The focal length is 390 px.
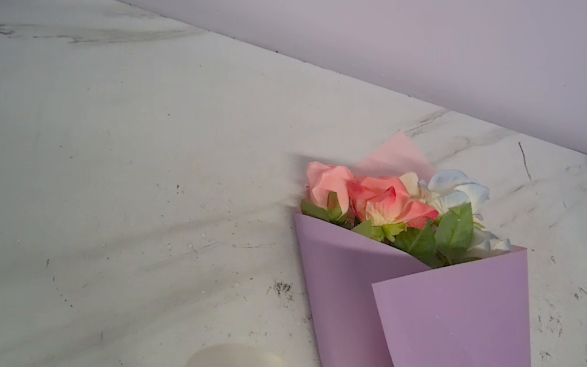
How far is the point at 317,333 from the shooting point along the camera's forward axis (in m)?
0.358

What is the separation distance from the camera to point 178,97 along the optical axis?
45.0cm

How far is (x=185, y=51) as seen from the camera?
48.9 cm

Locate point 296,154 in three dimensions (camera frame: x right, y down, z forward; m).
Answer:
(0.003, -0.029, 0.471)

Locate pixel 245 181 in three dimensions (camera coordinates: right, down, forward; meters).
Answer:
(-0.052, 0.001, 0.425)

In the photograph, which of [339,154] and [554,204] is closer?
[339,154]

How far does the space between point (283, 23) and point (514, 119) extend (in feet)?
1.380

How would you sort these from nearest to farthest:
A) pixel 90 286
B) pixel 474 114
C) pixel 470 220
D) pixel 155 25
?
pixel 90 286, pixel 470 220, pixel 155 25, pixel 474 114

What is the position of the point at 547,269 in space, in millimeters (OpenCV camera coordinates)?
(355, 114, 538)

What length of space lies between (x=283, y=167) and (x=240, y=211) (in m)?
0.078

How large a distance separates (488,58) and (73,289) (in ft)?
1.938

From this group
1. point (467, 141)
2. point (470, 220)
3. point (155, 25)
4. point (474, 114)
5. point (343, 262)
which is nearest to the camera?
point (343, 262)

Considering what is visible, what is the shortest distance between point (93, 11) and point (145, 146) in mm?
173

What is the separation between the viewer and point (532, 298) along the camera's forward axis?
49.7 centimetres

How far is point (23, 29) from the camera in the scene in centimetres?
42.1

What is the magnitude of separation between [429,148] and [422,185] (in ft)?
0.442

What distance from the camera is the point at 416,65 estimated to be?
1.954ft

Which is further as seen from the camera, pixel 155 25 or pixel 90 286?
pixel 155 25

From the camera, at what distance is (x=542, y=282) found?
520mm

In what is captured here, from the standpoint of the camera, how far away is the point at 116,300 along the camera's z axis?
1.045 feet

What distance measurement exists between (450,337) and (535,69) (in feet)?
1.480

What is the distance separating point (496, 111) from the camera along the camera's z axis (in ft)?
2.192
